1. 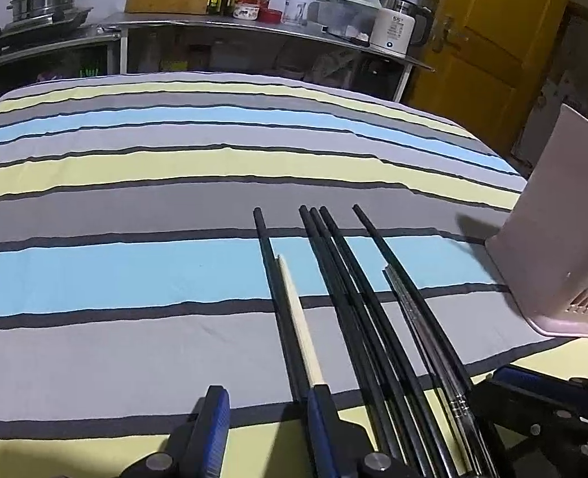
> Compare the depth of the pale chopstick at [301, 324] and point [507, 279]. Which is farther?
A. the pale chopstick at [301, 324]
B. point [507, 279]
B. point [507, 279]
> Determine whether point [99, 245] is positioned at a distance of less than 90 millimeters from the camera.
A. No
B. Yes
A. No
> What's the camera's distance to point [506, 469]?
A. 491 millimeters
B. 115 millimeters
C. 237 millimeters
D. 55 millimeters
B. 115 millimeters
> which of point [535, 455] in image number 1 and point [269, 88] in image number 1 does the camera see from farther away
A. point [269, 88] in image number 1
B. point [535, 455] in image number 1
A. point [269, 88] in image number 1
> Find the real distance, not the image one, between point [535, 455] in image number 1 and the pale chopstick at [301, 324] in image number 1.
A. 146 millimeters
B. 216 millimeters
A. 146 millimeters
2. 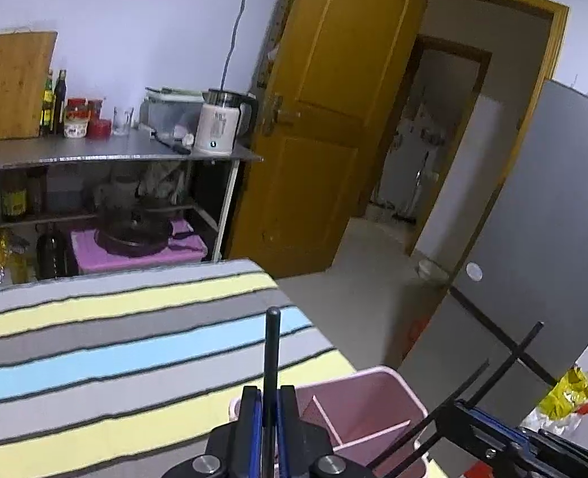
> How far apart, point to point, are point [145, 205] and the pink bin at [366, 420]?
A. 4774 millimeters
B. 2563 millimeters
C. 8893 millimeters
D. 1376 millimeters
D. 1376 millimeters
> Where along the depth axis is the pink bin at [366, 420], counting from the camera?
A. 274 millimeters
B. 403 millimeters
A. 274 millimeters
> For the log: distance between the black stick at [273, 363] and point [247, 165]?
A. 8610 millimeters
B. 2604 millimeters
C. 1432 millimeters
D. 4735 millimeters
C. 1432 millimeters
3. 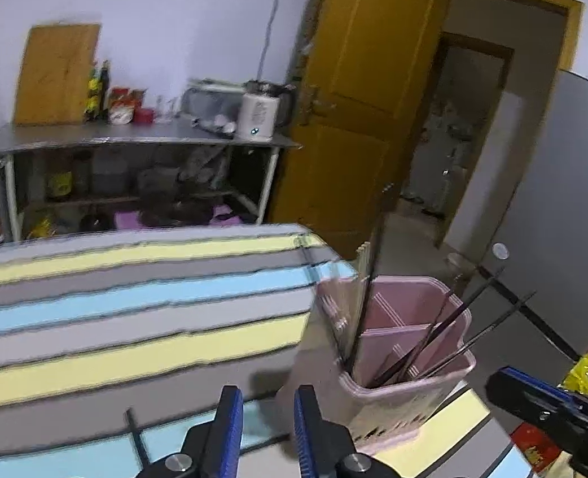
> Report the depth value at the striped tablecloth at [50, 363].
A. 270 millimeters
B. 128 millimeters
A. 270 millimeters
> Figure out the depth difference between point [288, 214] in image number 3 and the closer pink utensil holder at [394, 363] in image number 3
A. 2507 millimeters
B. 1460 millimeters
B. 1460 millimeters
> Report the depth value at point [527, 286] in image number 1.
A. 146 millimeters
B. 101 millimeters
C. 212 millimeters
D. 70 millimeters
C. 212 millimeters
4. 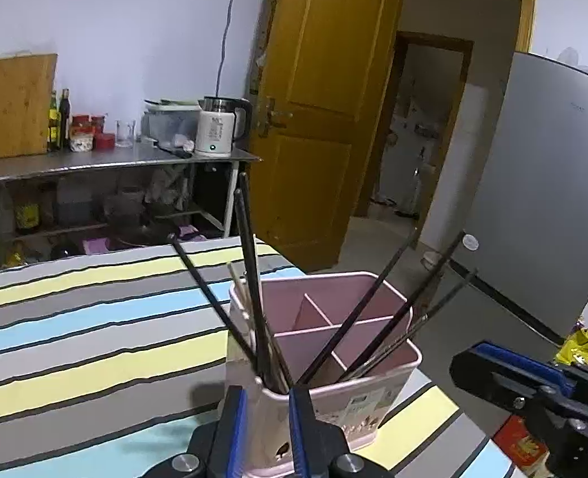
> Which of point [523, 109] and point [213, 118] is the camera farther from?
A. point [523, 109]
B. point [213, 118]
B. point [213, 118]
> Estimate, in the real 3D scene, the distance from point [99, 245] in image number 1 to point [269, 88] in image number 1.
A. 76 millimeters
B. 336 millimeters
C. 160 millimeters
B. 336 millimeters
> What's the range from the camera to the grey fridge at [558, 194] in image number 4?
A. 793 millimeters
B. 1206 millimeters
A. 793 millimeters
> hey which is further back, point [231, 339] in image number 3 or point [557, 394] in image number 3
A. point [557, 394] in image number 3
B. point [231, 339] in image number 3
B. point [231, 339] in image number 3
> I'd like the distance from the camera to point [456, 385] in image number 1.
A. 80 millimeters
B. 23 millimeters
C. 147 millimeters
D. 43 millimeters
C. 147 millimeters
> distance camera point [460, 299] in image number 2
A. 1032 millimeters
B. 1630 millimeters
A. 1032 millimeters
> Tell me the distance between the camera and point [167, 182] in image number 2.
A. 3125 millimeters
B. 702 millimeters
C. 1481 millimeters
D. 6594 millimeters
C. 1481 millimeters
